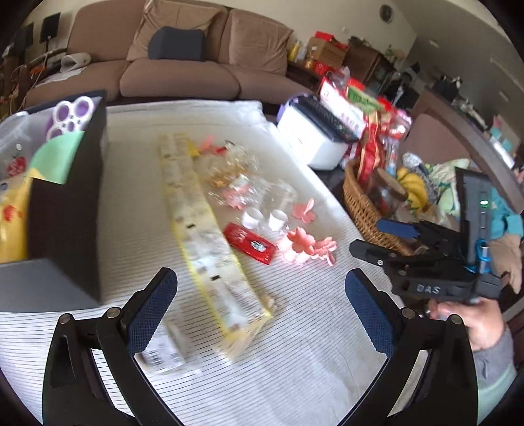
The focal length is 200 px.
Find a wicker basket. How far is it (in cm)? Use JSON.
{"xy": [363, 209], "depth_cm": 34.5}
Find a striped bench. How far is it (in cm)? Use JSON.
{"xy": [294, 360], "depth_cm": 18.4}
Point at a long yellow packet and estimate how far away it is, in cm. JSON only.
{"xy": [209, 242], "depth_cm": 24.5}
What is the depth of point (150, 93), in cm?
72.5
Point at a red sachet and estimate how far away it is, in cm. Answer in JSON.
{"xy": [250, 242], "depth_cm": 27.2}
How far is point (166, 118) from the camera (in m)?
0.41
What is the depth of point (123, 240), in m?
0.21
